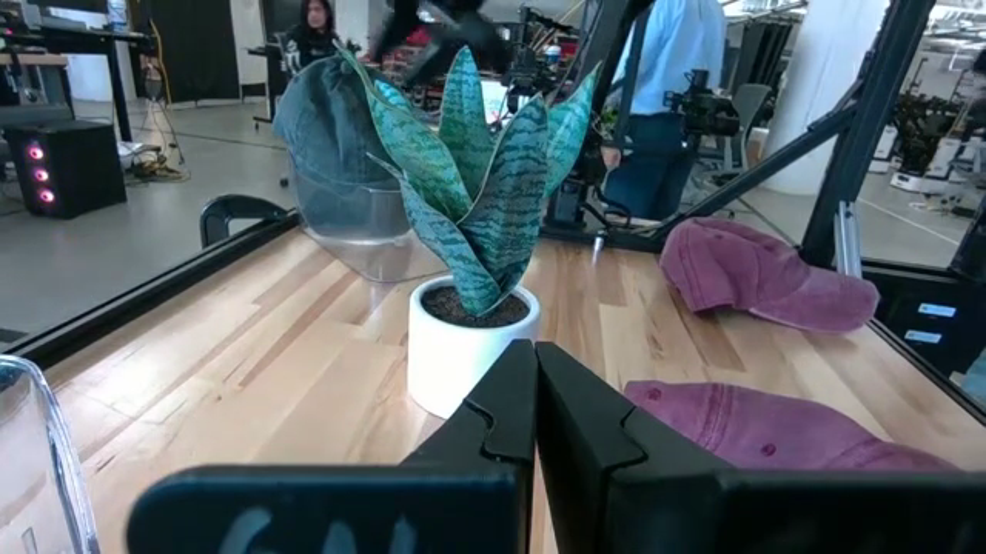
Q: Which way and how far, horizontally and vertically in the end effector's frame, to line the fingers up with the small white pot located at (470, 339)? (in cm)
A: left 2.8; down 9.5
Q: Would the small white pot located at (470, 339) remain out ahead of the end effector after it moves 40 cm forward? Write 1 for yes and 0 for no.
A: 0
